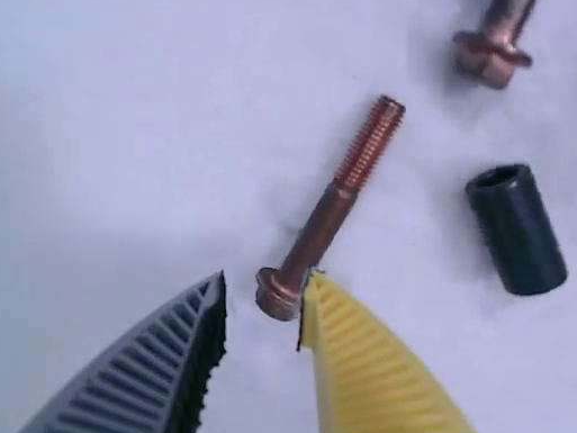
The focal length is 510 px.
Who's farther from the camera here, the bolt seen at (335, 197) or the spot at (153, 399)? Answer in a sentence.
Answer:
Seen from the camera, of the bolt seen at (335, 197) and the spot at (153, 399) the further one is the bolt seen at (335, 197).
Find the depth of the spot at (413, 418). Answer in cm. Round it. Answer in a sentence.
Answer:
The spot at (413, 418) has a depth from the camera of 9 cm.
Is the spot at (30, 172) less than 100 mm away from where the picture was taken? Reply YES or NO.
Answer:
NO
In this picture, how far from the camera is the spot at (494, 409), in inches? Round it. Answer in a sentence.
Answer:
The range from the camera to the spot at (494, 409) is 7 in.
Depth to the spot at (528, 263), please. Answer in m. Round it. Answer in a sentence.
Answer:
The spot at (528, 263) lies at roughly 0.15 m from the camera.
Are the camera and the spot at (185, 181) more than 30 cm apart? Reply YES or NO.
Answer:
NO
